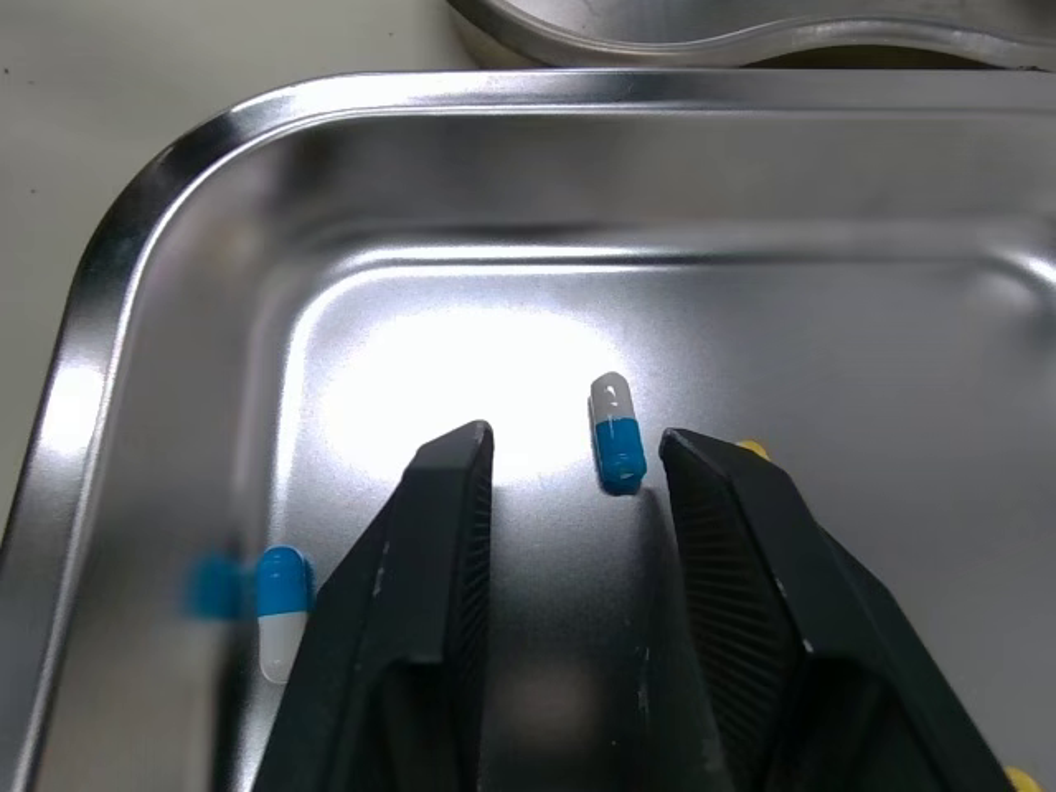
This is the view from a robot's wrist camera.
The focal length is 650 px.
Input: Which direction, right or left, would a robot push the tray @ (365, 264) to get it to the blue-white capsule?
[A] right [B] left
Output: A
Input: Select down or up: on screen, which way is the tray @ (365, 264) from the blue-white capsule?
[A] down [B] up
Output: B
